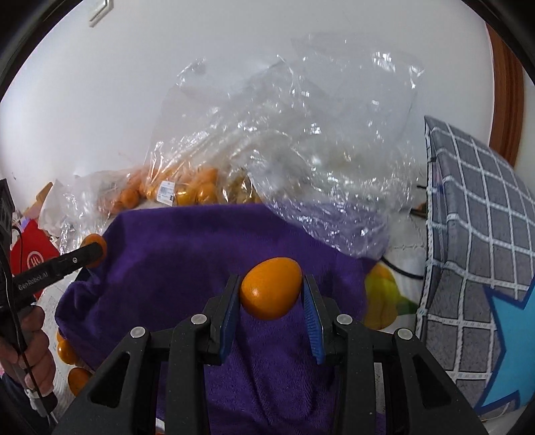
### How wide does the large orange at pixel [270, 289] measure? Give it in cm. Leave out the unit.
3.1

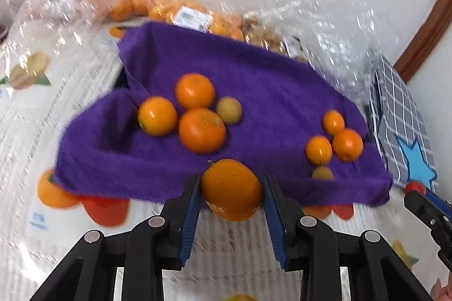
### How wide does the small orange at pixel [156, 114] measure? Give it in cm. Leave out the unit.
3.4

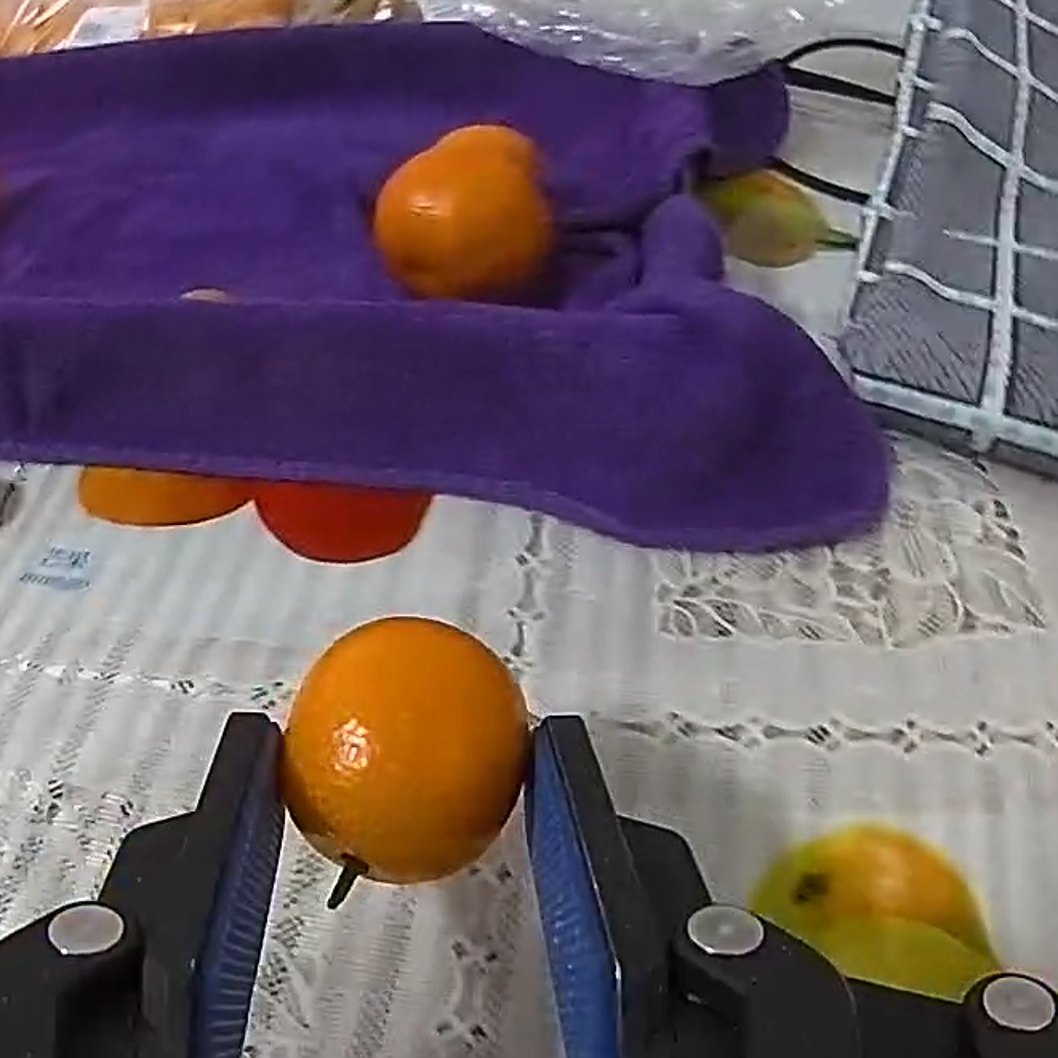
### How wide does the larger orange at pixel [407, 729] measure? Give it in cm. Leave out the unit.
2.9

